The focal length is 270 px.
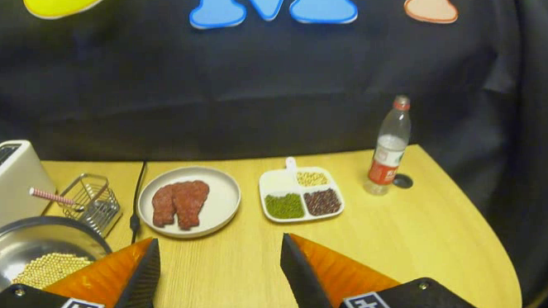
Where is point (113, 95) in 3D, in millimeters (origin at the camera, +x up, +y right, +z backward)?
(150, -361, -510)

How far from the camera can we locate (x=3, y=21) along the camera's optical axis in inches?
11.14

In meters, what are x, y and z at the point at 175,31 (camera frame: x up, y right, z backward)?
(0.281, -0.189, -0.456)

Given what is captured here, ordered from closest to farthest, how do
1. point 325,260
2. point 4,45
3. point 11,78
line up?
point 325,260
point 4,45
point 11,78

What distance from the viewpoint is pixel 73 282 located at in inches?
3.22

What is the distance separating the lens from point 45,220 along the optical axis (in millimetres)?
286

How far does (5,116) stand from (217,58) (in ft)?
1.95

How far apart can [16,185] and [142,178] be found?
302 millimetres

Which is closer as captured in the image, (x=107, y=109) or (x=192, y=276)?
(x=192, y=276)

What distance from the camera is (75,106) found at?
0.49m

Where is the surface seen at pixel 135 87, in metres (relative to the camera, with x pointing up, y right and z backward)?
(0.167, -0.302, -0.510)

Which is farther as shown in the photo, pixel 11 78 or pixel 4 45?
pixel 11 78

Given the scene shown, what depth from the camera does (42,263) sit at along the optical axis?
268 mm

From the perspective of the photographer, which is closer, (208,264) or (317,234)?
(208,264)

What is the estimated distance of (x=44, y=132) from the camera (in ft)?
1.64

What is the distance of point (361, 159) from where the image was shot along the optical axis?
2.200 ft

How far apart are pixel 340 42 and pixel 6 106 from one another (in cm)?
83.8

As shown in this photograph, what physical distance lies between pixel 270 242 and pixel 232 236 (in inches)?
2.76

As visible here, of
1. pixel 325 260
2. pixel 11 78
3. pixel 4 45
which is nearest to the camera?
pixel 325 260

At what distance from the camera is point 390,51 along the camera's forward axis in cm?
53.4

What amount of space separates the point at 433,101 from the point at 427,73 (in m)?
0.09

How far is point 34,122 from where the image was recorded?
1.536 feet

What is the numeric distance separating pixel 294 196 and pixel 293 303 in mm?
247
